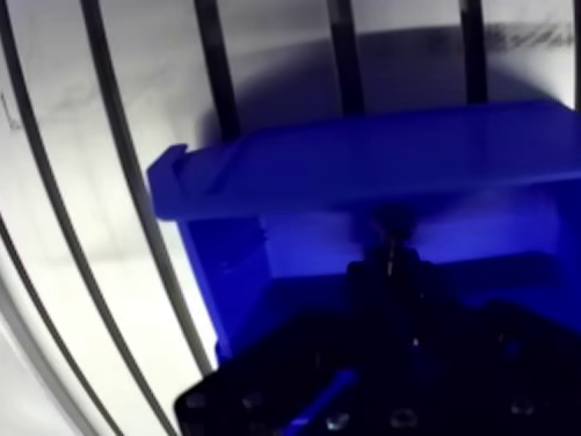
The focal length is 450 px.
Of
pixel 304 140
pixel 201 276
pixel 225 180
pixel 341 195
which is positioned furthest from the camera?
pixel 201 276

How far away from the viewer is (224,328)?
18.4 cm

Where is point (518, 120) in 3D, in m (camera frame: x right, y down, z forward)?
(0.078, -0.034, 0.135)

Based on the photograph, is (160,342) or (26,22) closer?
(26,22)

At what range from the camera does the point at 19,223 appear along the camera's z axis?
0.213m

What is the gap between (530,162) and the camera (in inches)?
3.97

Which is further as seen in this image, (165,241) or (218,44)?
(165,241)

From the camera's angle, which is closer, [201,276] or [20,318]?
[201,276]

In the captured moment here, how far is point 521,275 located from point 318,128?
0.119 meters

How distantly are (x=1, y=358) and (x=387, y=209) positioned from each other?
28.1cm

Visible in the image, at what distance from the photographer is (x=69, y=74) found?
0.173m

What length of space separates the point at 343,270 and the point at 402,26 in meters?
0.110

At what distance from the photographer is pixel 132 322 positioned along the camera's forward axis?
237 mm

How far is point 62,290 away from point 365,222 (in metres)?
0.175

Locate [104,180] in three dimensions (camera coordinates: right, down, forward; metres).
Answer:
(-0.087, -0.018, 0.196)

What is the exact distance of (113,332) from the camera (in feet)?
0.809

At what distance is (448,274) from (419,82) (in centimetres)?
8.9

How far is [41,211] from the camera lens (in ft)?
0.683

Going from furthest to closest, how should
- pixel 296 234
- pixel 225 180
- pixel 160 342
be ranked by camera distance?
pixel 160 342
pixel 296 234
pixel 225 180

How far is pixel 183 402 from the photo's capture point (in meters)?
0.093

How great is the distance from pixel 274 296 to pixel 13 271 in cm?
16.5

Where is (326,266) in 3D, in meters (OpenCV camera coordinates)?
(0.016, 0.022, 0.202)

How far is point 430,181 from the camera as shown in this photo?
0.101 metres
